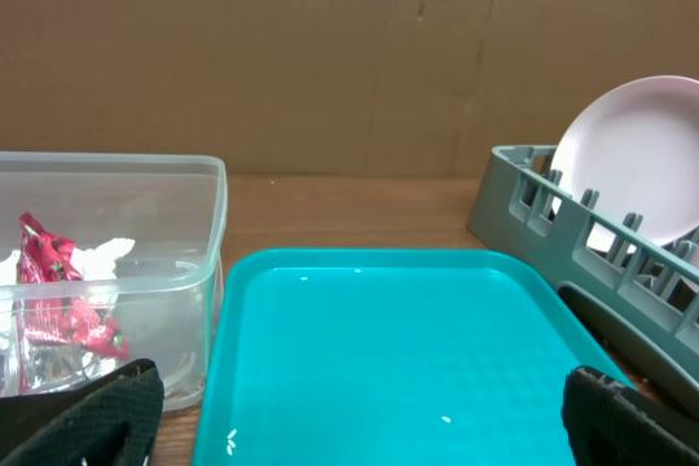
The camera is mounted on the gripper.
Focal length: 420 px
Prompt: Depth to the teal tray @ x=399, y=354, please.
1. 0.328 m 2. 0.186 m
Response: 1. 0.328 m

Prompt: I'm aiming for the teal tray @ x=399, y=354: left or right from here?
1. left 2. right
Response: 2. right

